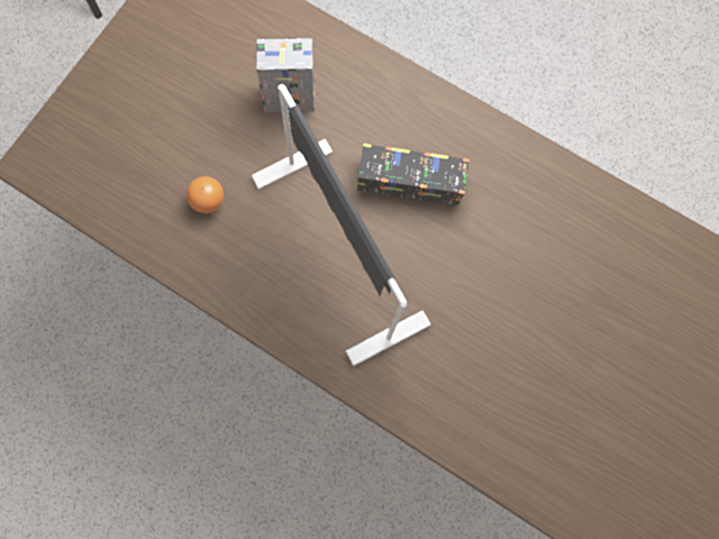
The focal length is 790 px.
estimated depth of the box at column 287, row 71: 1.39m
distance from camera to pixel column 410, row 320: 1.45m
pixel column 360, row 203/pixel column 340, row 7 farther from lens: pixel column 340, row 7
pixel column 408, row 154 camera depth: 1.47m
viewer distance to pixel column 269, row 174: 1.51m
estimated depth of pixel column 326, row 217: 1.50m
